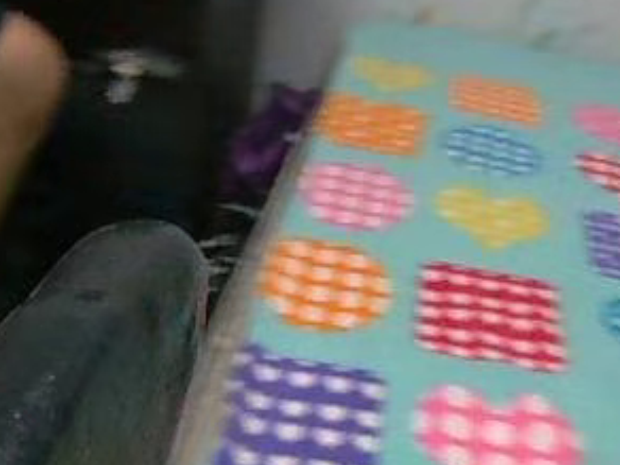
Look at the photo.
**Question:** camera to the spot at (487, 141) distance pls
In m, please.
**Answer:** 1.029 metres

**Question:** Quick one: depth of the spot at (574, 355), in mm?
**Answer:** 700 millimetres

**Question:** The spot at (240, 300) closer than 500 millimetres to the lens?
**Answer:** No

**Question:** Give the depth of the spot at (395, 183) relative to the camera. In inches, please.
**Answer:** 35.9 inches

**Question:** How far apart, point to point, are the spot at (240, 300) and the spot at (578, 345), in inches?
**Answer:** 11.2 inches

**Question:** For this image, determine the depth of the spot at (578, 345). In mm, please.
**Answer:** 712 millimetres

